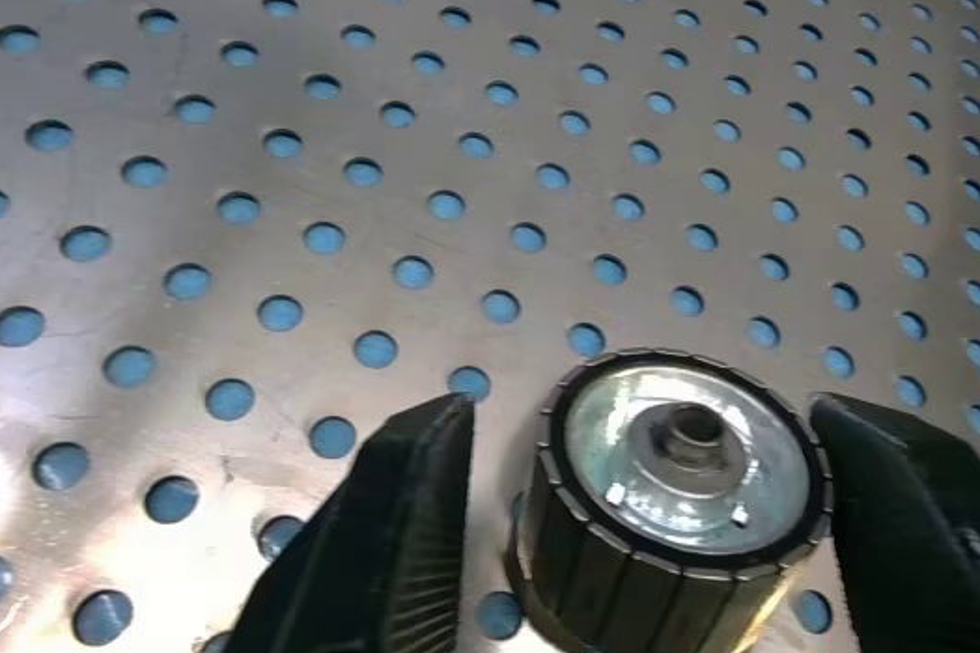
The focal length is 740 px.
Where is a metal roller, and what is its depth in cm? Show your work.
Location: (682, 491)
Edges: (531, 482), (818, 541)
Span in the image = sqrt((818 - 531)**2 + (541 - 482)**2) = 293 px
Physical span ~ 3.6 cm
Depth = focal length * physical span / span in the image = 740 * 3.6 / 293 = 9.1 cm
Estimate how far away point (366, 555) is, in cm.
6.9
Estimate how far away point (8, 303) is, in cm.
11.5
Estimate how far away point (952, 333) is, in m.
0.16
